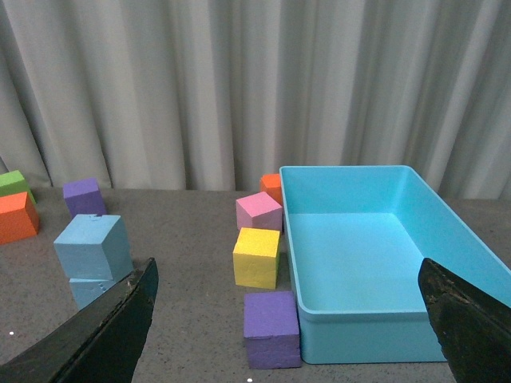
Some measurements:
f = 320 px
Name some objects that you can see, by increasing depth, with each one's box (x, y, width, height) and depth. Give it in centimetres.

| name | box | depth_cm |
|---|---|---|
| purple cube | [244, 291, 58, 78] | 33.4 |
| light blue cube | [54, 215, 79, 67] | 37.3 |
| light blue cube | [69, 278, 47, 32] | 40.4 |
| yellow cube | [233, 227, 47, 63] | 43.3 |
| pink cube | [236, 192, 47, 39] | 52.4 |
| orange cube | [0, 192, 39, 52] | 55.0 |
| light blue bin | [280, 166, 231, 198] | 56.0 |
| purple cube | [63, 178, 44, 40] | 58.7 |
| orange cube | [259, 173, 24, 33] | 60.8 |
| green cube | [0, 170, 36, 33] | 62.3 |

